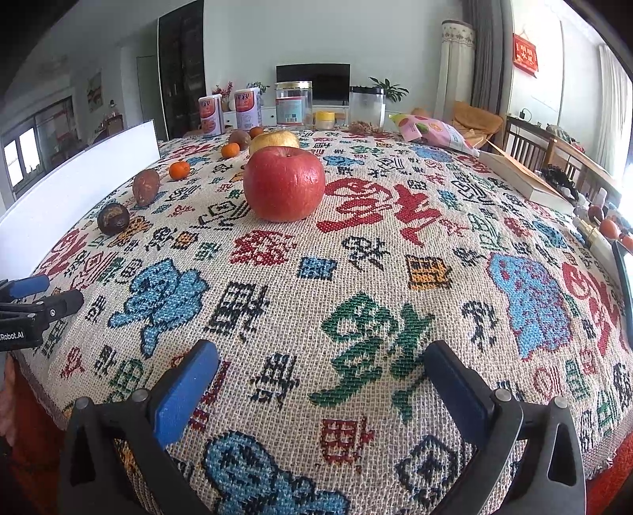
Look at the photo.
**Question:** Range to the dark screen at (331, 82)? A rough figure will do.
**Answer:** Around 215 centimetres.

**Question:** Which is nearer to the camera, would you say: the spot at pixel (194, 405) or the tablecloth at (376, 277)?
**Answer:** The spot at pixel (194, 405).

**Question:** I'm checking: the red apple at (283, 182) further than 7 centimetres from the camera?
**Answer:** Yes.

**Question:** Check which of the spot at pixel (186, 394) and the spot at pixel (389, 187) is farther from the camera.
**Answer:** The spot at pixel (389, 187).

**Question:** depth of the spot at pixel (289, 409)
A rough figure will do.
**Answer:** Around 9 centimetres.

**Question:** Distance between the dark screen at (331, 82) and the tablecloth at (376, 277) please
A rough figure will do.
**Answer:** Around 294 centimetres.

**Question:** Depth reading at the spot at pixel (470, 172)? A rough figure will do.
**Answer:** Around 32 centimetres.

